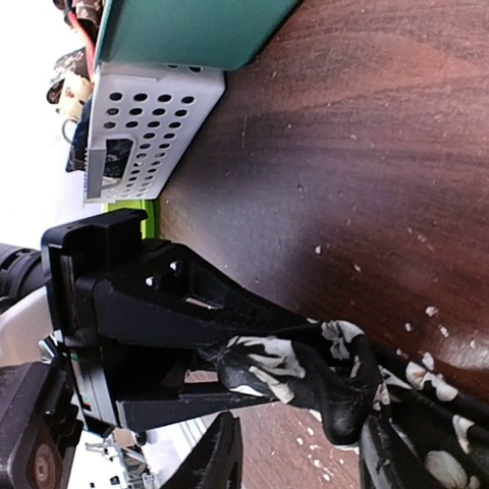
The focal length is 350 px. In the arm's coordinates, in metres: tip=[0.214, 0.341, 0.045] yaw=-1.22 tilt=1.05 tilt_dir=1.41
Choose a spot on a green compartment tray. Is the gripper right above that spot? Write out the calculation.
Green compartment tray: pixel (219, 35)
Spot straight below the gripper: (376, 399)
Gap right in the image ≈ -0.057 m
Gap up in the image ≈ 0.155 m
Image right, in the arm's axes = (cos(yaw), sin(yaw)) = (cos(-1.22), sin(-1.22)) = (0.344, -0.939)
Image up, in the arm's axes = (-sin(yaw), cos(yaw)) = (0.939, 0.344)
Move = gap right · image right + gap up · image up = -0.057 · (0.344, -0.939) + 0.155 · (0.939, 0.344) = (0.126, 0.107) m
New position = tip + move = (0.214, 0.341) + (0.126, 0.107) = (0.340, 0.448) m
Distance to move = √(0.126² + 0.107²) = 0.165 m
Lined up (within 0.02 m)? 0.165 ≥ 0.02, so no
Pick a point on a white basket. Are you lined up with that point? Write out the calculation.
White basket: pixel (156, 107)
Spot straight below the gripper: (376, 399)
Gap right in the image ≈ -0.130 m
Gap up in the image ≈ 0.145 m
Image right, in the arm's axes = (cos(yaw), sin(yaw)) = (cos(-1.22), sin(-1.22)) = (0.344, -0.939)
Image up, in the arm's axes = (-sin(yaw), cos(yaw)) = (0.939, 0.344)
Move = gap right · image right + gap up · image up = -0.130 · (0.344, -0.939) + 0.145 · (0.939, 0.344) = (0.091, 0.172) m
New position = tip + move = (0.214, 0.341) + (0.091, 0.172) = (0.305, 0.513) m
Distance to move = √(0.091² + 0.172²) = 0.195 m
Lined up (within 0.02 m)? 0.195 ≥ 0.02, so no
